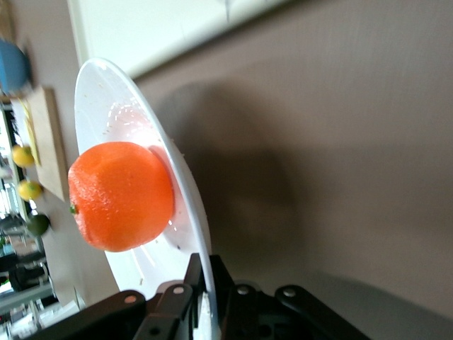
Question: how wide would u say the orange near [122, 197] is
[centimeters] A rough figure will do.
Answer: Approximately 6 centimeters.

Question: How far off is the plate near [114, 112] from whoever took this picture? [centimeters] A rough figure will do.
Answer: Approximately 21 centimeters.

Question: Guess how far the orange near [122, 197] is from the lens. [centimeters] A rough figure will do.
Answer: Approximately 17 centimeters.

